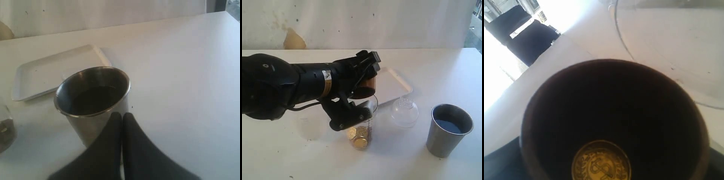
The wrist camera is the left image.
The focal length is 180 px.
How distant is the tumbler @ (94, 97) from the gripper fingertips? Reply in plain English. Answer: Measured at the fingertips, my distance to the tumbler @ (94, 97) is 14.7 cm.
